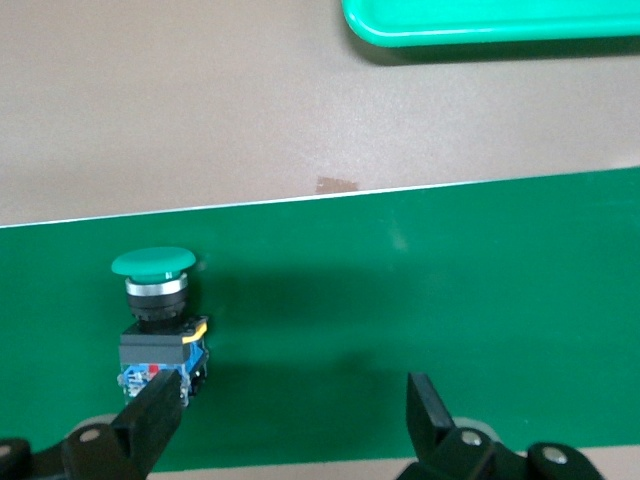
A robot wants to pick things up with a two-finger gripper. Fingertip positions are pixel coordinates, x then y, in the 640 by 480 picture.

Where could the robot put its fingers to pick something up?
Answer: [[117, 330], [224, 313]]

